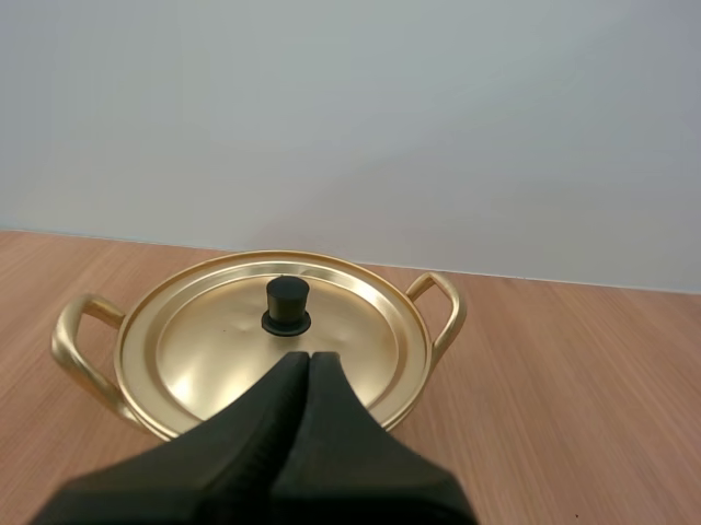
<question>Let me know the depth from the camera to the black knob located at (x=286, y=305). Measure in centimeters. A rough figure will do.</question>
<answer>22 cm.</answer>
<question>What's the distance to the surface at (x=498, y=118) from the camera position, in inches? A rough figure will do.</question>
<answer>Depth: 15 in.</answer>
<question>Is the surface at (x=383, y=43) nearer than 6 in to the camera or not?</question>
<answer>Nope.</answer>
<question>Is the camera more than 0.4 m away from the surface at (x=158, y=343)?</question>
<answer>Nope.</answer>
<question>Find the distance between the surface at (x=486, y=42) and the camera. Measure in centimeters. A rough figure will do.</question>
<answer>About 34 cm from the camera.</answer>
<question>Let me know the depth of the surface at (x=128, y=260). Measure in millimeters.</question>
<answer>The surface at (x=128, y=260) sits about 404 mm away.</answer>
